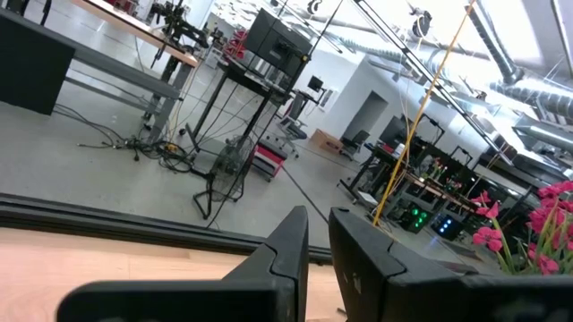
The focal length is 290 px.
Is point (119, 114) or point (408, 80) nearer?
point (119, 114)

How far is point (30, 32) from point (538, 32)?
14.398 ft

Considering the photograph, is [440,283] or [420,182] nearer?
[440,283]

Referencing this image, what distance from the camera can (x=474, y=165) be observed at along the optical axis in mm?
4554

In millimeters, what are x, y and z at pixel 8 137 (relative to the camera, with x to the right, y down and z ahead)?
(-1531, -147, 1569)

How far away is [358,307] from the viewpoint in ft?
0.247

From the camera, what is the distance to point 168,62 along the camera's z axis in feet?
7.782

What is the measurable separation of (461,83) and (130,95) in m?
4.315

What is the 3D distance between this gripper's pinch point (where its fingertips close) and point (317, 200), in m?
3.375

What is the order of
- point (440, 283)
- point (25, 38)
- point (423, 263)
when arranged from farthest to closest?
point (25, 38), point (423, 263), point (440, 283)

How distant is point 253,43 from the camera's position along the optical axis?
2.520 metres

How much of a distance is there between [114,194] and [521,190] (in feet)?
17.403

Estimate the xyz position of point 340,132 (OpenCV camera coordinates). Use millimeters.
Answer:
(841, -510, 4717)

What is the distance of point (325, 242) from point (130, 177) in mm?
1712

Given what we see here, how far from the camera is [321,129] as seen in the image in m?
4.737

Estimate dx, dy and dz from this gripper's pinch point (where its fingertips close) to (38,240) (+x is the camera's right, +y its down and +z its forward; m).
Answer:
(-0.255, 0.055, 0.170)

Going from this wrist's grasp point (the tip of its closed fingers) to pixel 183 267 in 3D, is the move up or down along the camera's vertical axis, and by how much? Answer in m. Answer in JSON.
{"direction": "down", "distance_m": 0.106}

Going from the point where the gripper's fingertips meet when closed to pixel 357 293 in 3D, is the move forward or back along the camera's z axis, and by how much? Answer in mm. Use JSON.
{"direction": "back", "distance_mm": 34}

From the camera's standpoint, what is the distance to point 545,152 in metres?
4.282

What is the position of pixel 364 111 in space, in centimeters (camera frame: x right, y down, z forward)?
(122.0, -84.9, 465.5)

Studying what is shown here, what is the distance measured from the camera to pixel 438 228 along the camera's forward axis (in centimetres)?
453.0

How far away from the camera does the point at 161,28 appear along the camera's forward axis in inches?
101.34

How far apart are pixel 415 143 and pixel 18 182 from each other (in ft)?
14.247

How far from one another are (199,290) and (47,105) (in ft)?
8.200

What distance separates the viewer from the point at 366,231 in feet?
0.269

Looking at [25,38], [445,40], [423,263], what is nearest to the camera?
[423,263]

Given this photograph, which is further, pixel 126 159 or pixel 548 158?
pixel 548 158
